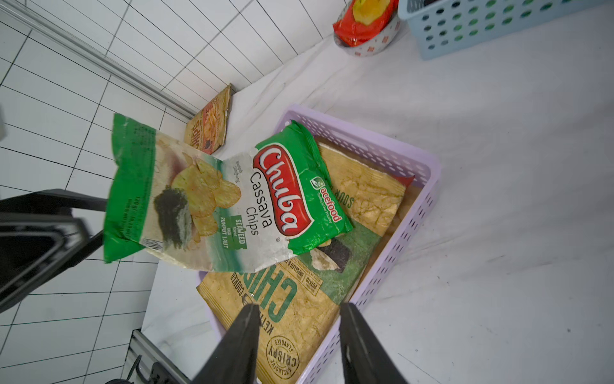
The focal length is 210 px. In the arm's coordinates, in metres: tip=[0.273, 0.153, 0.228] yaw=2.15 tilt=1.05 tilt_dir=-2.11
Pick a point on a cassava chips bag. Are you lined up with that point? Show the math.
Cassava chips bag: pixel (232, 206)
Spot straight below the gripper: (409, 305)
Error right in the picture ≈ -0.168 m
Error up in the picture ≈ 0.109 m
Picture right, in the arm's axes = (cos(yaw), sin(yaw)) = (cos(2.15), sin(2.15)) = (-0.547, 0.837)
Picture up, in the arm's axes = (-sin(yaw), cos(yaw)) = (-0.837, -0.547)
Move = error right * picture right + error up * picture up = -0.168 * (-0.547, 0.837) + 0.109 * (-0.837, -0.547) = (0.001, -0.200) m
Goal = tip + move = (0.273, 0.153) + (0.001, -0.200) = (0.274, -0.047) m
Length of the move = sqrt(0.001^2 + (-0.200)^2) = 0.200 m
Lined up (within 0.02 m)? 0.200 >= 0.02, so no
